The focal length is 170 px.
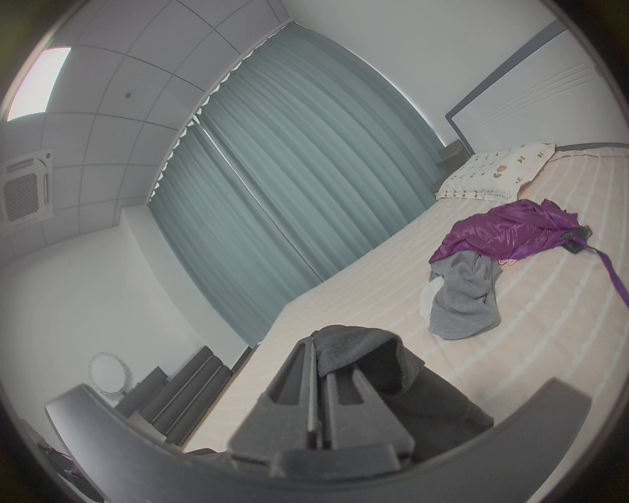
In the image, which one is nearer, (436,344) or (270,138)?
(436,344)

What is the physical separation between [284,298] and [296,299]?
47.3cm

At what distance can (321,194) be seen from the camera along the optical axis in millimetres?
1474

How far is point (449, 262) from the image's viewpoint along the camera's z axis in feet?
1.04

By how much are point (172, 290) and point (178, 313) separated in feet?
1.05

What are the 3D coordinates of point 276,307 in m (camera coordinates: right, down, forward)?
(-0.447, 0.665, 1.937)

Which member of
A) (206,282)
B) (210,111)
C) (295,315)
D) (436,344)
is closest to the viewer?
(436,344)

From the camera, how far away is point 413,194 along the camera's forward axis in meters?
1.30

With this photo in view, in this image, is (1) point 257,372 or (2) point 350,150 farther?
(2) point 350,150

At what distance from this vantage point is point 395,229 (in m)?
1.42

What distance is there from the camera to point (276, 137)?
4.598ft

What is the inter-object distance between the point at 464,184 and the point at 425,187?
636 millimetres

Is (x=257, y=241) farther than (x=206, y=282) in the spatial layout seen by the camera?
No

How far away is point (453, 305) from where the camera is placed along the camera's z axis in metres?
0.28

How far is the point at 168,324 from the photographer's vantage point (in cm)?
174.8

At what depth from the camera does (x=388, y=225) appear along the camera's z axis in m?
1.42

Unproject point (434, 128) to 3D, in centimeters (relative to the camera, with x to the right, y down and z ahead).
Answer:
(103.5, -105.6, 105.5)

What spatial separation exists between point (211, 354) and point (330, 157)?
2.67m

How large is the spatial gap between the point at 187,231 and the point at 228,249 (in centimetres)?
73.9

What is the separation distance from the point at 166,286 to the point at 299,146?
7.647 feet

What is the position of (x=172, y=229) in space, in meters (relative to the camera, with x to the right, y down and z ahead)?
(-2.042, -0.322, 2.005)

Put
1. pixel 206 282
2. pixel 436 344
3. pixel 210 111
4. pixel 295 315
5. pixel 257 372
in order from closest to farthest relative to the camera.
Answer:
pixel 436 344 < pixel 257 372 < pixel 295 315 < pixel 210 111 < pixel 206 282

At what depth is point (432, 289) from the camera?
0.39m
